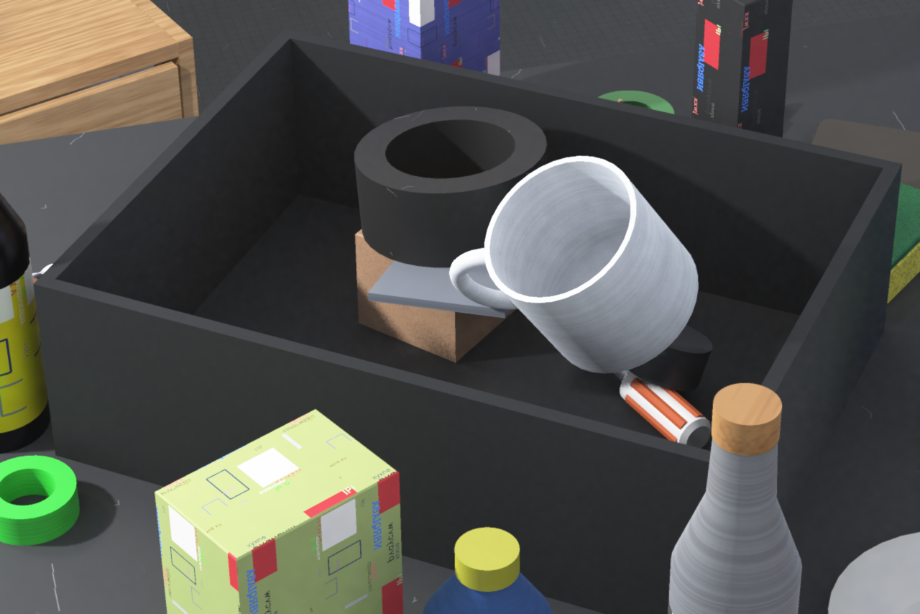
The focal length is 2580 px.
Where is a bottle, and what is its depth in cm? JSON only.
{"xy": [739, 518], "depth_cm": 115.1}
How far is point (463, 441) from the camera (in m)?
1.335
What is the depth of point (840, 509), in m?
1.429
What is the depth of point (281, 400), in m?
1.374
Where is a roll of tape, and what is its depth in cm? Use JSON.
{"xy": [41, 514], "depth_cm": 140.3}
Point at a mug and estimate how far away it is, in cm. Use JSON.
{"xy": [572, 247], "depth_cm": 143.4}
